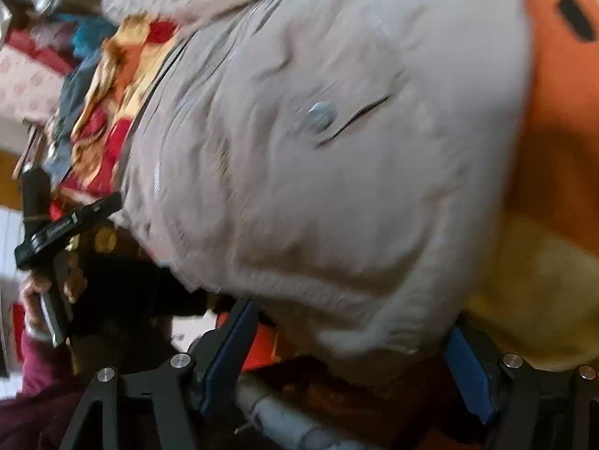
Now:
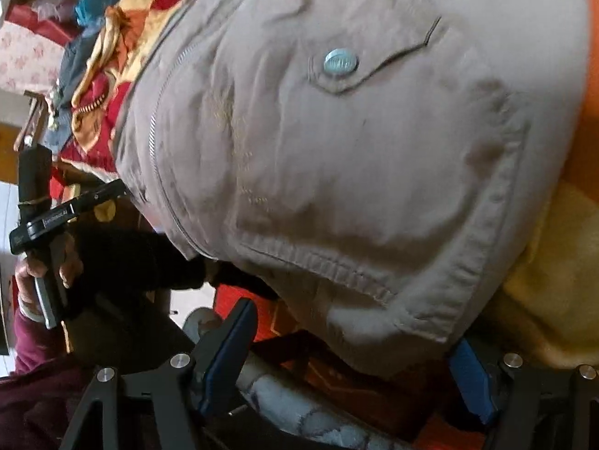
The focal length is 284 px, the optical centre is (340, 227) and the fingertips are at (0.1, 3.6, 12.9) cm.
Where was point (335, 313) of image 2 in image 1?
[324, 334]
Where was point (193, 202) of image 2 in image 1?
[196, 241]
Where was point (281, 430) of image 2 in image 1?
[283, 448]
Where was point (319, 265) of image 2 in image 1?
[307, 294]
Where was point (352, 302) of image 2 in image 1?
[337, 324]
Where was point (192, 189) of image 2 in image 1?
[194, 229]
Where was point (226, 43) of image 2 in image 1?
[219, 96]
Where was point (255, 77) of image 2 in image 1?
[247, 130]
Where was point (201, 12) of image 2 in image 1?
[196, 58]
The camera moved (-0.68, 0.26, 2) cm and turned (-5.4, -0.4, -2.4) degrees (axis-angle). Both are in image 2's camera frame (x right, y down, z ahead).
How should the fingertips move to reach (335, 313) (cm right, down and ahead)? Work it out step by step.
Match in image 1: (324, 334)
Lens distortion: too large to triangulate
Depth by eye ≈ 12.0 cm
Right of the camera = (x - centre x) · depth / focal length = (335 - 340) · 12.0 / 284 = -0.2 cm
Down from the camera = (y - centre y) · depth / focal length = (313 - 227) · 12.0 / 284 = 3.6 cm
From the fingertips = (right, down, depth) - fingertips = (-0.2, 3.6, 12.0) - (0.1, 3.6, 12.9) = (-0.3, 0.0, -0.9) cm
Would closing now pinch that exact spot? yes
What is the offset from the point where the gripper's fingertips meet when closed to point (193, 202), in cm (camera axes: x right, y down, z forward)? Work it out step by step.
Match in image 1: (196, 241)
Lens distortion: too large to triangulate
Depth by eye ≈ 14.2 cm
Right of the camera ≈ -8.1 cm
Down from the camera ≈ -1.4 cm
From the fingertips = (right, down, depth) - fingertips = (-8.1, -1.4, 14.2) - (0.1, 3.6, 12.9) = (-8.2, -5.0, 1.3) cm
Would closing now pinch that exact spot? no
